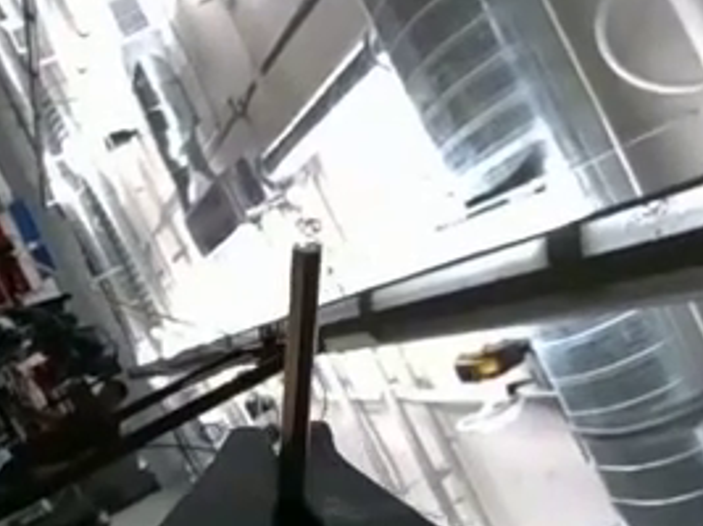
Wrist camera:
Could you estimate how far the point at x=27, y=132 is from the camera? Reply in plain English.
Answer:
About 16.8 ft from the camera.
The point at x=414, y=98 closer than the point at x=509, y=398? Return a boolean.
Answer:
true
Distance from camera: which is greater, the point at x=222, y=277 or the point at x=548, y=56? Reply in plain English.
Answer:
The point at x=222, y=277, by depth.
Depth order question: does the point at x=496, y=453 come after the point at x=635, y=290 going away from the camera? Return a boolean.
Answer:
true
